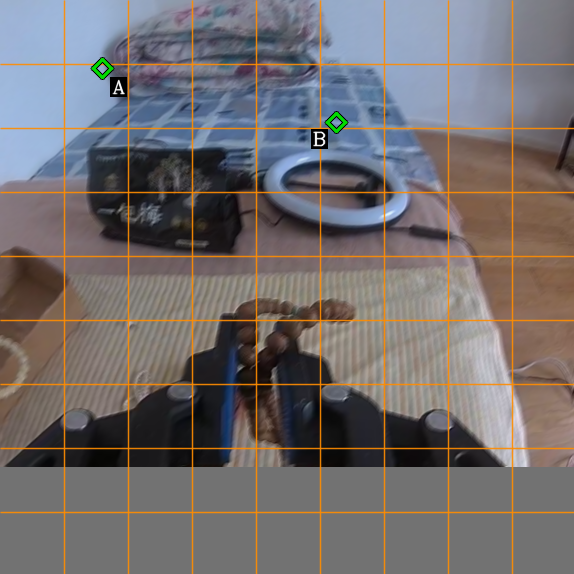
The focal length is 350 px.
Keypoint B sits 92 cm from the camera.
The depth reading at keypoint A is 101 cm.
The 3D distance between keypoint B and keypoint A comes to 84 cm.
